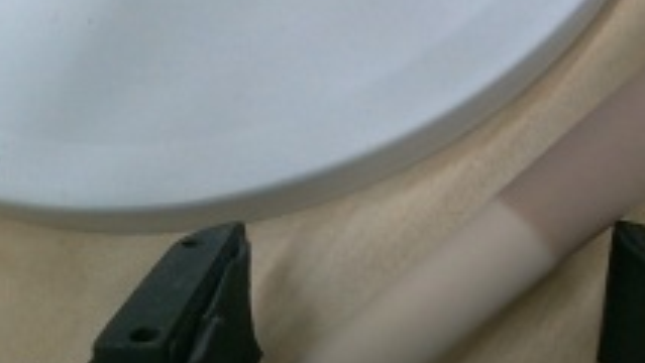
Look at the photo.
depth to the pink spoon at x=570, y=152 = 10.7cm
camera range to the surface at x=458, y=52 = 11.4cm
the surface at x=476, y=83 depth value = 11.1cm
